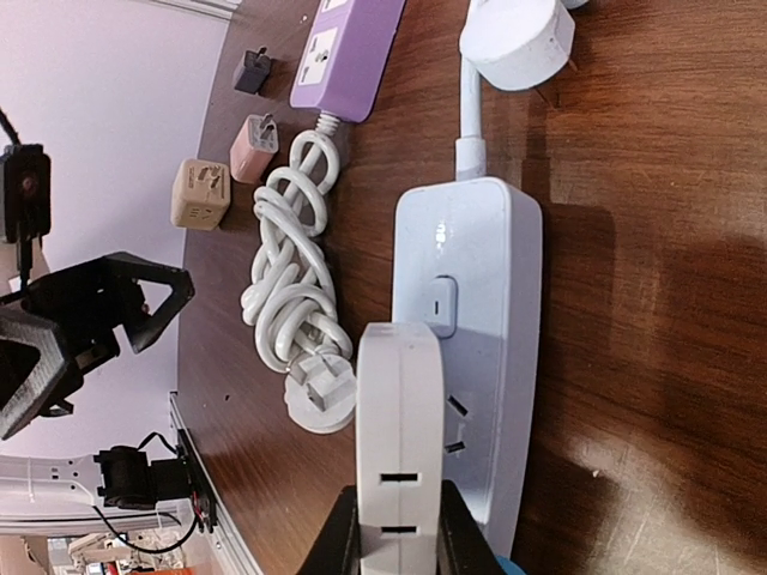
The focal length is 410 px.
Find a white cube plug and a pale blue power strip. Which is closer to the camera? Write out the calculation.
White cube plug: pixel (397, 431), depth ≈ 7.5 cm
Pale blue power strip: pixel (479, 276), depth ≈ 11.1 cm
Depths: 7.5 < 11.1
Closer to the camera: white cube plug
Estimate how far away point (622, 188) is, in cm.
10.8
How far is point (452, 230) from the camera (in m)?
0.119
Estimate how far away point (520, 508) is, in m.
0.127
